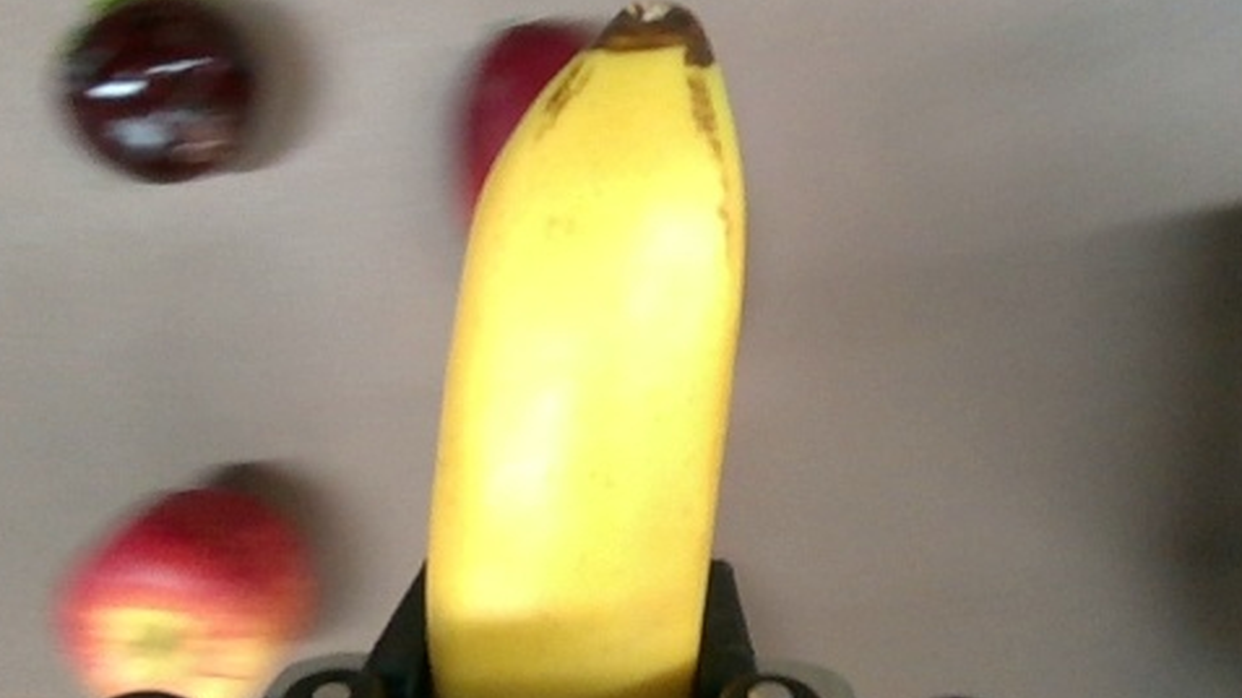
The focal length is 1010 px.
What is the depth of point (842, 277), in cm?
34.8
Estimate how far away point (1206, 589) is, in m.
0.365
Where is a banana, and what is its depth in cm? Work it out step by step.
Location: (605, 269)
Endpoints: (440, 427), (719, 460)
Apparent size = √((719 − 440)² + (460 − 427)²) = 281 px
True size ≈ 3.4 cm
Distance from the camera = focal length × true size ÷ apparent size = 1010 × 3.4 ÷ 281 = 12.2 cm
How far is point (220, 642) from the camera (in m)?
0.317
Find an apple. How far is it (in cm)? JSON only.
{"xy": [193, 600], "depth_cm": 31.5}
